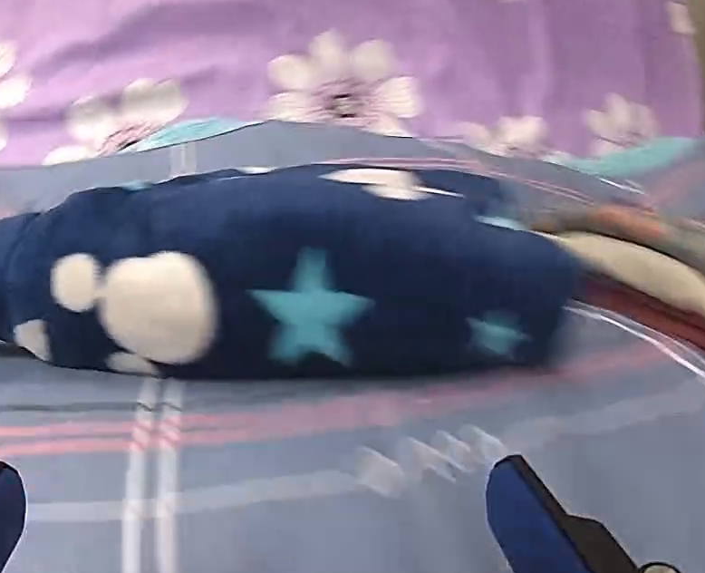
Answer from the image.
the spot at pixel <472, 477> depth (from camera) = 23.4 centimetres.
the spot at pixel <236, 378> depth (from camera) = 29.2 centimetres.
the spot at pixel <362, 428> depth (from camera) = 26.3 centimetres.
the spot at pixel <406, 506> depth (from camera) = 21.9 centimetres.
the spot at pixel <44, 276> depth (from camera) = 26.8 centimetres.
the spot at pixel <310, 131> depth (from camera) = 65.6 centimetres.
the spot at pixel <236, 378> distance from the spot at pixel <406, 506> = 12.1 centimetres.
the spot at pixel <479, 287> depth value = 29.1 centimetres.
